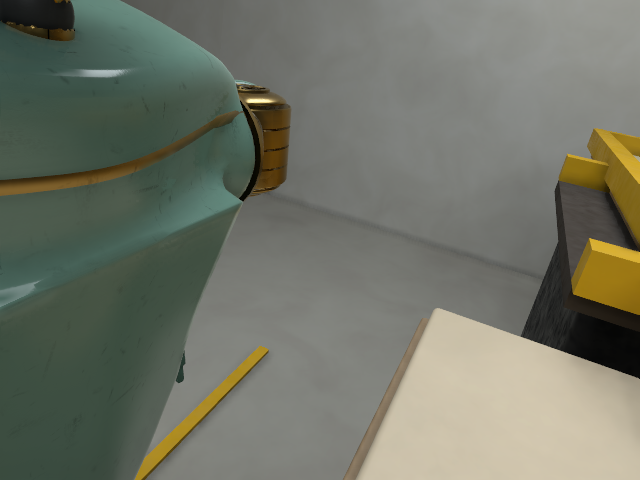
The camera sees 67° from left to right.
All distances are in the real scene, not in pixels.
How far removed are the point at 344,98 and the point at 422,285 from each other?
1.30 metres

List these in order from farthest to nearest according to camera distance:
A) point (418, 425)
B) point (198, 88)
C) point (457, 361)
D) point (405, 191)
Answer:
point (405, 191), point (457, 361), point (418, 425), point (198, 88)

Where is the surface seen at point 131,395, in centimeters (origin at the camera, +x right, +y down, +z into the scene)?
(-15.1, 12.5, 38.6)

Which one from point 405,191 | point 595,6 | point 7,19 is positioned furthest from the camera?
point 405,191

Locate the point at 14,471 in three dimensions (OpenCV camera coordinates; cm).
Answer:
(-18.7, 14.2, 29.5)

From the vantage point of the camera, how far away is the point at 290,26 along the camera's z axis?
306.7 centimetres

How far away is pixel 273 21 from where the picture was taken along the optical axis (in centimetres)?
310.2

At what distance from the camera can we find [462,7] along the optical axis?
2.64 m

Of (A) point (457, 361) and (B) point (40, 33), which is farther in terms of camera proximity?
(A) point (457, 361)

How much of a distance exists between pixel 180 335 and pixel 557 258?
1.27 meters

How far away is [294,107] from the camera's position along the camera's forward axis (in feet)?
10.59

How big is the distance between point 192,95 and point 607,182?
146.5 centimetres

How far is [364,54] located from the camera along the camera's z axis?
2.94m

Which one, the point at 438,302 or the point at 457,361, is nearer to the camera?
the point at 457,361

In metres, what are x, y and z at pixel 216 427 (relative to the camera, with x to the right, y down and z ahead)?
(-0.318, 0.576, 1.482)

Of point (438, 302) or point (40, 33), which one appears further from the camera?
point (438, 302)

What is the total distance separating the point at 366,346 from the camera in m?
2.00

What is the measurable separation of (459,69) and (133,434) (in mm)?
2760

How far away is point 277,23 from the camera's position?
3096mm

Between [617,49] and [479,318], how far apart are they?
152.2 cm

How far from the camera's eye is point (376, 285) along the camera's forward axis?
2.50 m

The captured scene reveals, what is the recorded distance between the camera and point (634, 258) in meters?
0.74

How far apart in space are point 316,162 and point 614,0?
1851 millimetres
